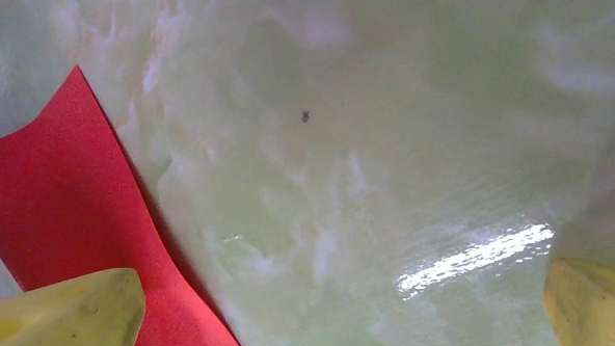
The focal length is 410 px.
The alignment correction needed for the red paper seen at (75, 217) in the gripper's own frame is 139 mm to the left and 60 mm down.
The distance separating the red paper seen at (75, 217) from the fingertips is 182 mm.
